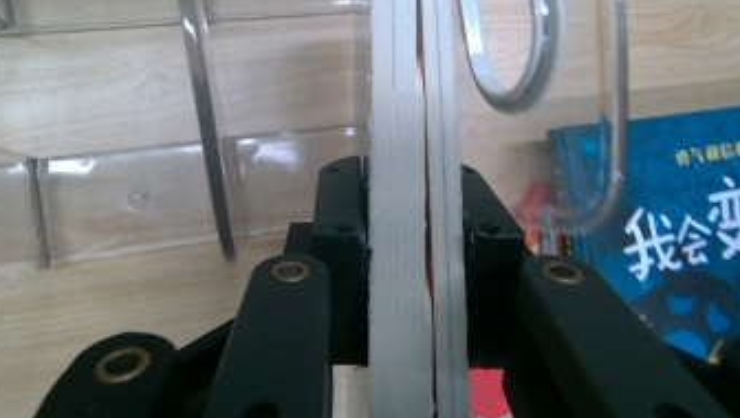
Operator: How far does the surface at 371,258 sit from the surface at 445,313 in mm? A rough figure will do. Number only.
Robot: 16
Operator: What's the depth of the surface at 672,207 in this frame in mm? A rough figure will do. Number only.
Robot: 243
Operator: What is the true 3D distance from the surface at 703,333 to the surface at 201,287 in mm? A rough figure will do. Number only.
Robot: 248
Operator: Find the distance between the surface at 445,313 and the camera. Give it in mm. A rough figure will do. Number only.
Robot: 82
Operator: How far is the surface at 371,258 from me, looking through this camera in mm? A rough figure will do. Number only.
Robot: 82
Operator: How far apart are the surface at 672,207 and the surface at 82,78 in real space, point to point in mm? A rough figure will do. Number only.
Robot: 285
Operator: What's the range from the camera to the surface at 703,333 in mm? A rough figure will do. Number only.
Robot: 249
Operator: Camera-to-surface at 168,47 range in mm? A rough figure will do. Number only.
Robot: 210
